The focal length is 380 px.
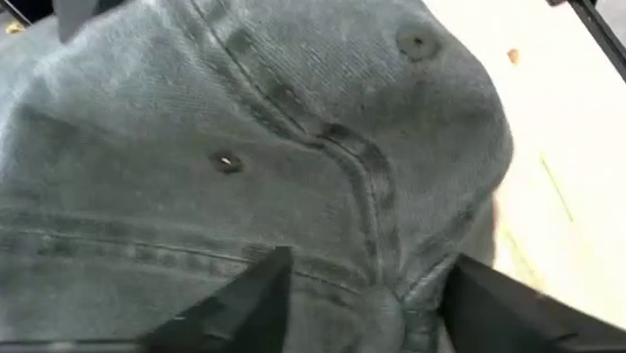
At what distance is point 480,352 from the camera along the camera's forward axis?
0.255ft

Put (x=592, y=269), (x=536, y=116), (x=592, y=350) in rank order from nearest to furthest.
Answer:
(x=592, y=350) < (x=592, y=269) < (x=536, y=116)

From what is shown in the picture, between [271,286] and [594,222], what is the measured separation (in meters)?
0.434

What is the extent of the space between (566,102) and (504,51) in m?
0.113

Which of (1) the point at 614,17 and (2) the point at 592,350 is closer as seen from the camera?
(2) the point at 592,350

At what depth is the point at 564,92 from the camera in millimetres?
453

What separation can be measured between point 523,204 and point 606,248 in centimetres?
8.9

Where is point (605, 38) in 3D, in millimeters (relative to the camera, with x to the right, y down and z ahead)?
(360, -170, 458)

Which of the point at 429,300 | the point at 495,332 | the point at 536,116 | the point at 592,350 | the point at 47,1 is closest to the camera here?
the point at 592,350

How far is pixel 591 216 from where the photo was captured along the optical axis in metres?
0.389

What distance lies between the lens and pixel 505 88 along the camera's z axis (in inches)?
19.22

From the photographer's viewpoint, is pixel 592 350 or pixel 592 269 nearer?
pixel 592 350

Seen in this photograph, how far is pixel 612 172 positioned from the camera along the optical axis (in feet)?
1.299

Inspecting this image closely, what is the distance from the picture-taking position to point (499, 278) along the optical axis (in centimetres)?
7.9

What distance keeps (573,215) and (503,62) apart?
0.224 m

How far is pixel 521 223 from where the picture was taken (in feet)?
1.369

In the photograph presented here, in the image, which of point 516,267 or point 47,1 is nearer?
point 47,1

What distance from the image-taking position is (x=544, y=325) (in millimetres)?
60

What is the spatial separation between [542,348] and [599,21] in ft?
1.867

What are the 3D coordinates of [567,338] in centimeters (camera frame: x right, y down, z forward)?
(3.9, 2.5, 5.5)

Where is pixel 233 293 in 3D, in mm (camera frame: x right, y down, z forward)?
(-16, 23, 75)

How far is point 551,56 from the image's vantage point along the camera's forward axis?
0.478 meters

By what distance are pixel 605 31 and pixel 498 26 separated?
0.126 metres
